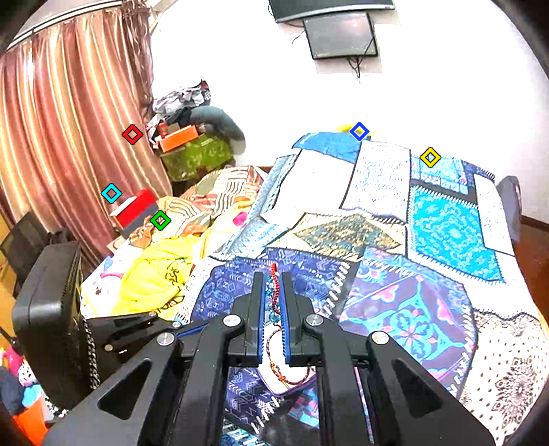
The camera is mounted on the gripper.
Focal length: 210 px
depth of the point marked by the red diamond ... 1.402 m.
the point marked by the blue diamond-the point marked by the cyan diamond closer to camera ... The point marked by the blue diamond.
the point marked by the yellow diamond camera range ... 0.501 m.
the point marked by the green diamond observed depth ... 0.875 m.
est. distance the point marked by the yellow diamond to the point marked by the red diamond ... 1.971 m.
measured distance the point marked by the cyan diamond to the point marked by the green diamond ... 0.979 m.
